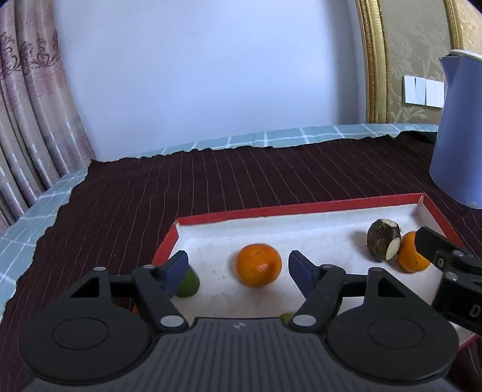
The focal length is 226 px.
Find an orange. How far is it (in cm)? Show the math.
Pixel: (259, 264)
Edge pixels: (235, 267), (282, 263)
Size in pixels = sqrt((282 - 235)**2 + (267 - 263)**2) = 47 px
Real size ~ 4.4 cm
Depth = focal length * real size / size in pixels = 226 * 4.4 / 47 = 21.2 cm
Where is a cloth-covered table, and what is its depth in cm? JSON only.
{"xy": [210, 181], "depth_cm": 38.7}
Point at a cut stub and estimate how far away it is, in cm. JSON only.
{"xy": [383, 243], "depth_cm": 17.9}
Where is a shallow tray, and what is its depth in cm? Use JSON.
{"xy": [300, 208], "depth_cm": 24.2}
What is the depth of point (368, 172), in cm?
32.8
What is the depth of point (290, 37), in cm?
57.4
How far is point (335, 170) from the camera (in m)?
0.35
